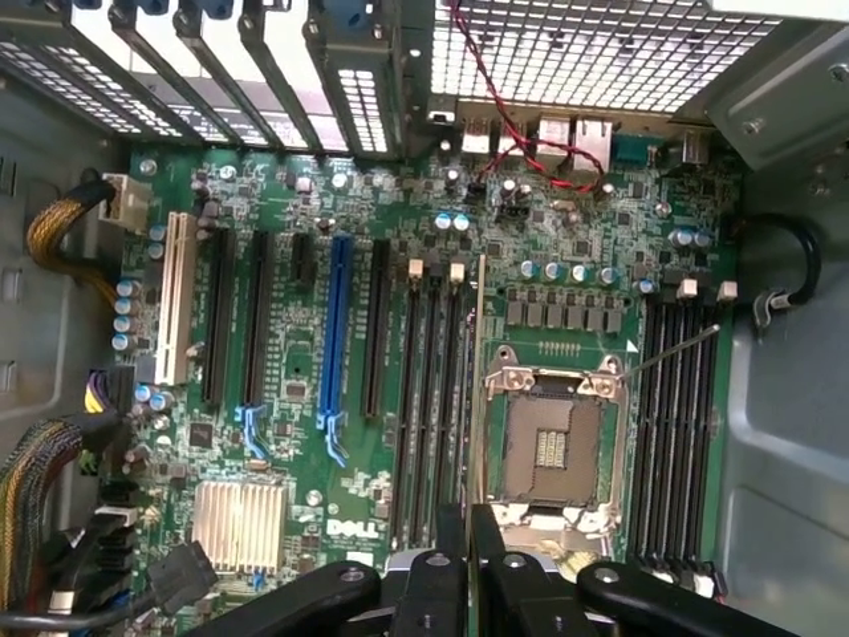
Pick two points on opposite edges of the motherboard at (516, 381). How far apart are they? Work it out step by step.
Physical size ≈ 30.7 cm
Edges: (136, 390), (727, 377)
Size in pixels = √((727 - 136)² + (390 - 377)²) = 591 px
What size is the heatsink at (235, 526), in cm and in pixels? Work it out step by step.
Physical size ≈ 4.5 cm
Edges: (192, 525), (282, 529)
Size in pixels = √((282 - 192)² + (529 - 525)²) = 90 px
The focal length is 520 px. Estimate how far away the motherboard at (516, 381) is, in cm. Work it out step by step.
Distance = focal length × physical size / size in pixels = 520 × 30.7 / 591 = 27.0 cm
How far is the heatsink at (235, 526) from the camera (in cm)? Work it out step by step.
Distance = focal length × physical size / size in pixels = 520 × 4.5 / 90 = 26.0 cm
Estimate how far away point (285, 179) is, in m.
0.273
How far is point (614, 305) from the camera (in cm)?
27.4
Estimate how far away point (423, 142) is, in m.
0.273
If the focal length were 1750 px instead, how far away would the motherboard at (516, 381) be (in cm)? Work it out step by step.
Distance = focal length × physical size / size in pixels = 1750 × 30.7 / 591 = 90.9 cm
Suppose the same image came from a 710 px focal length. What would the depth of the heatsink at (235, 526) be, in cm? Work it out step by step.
Distance = focal length × physical size / size in pixels = 710 × 4.5 / 90 = 35.5 cm
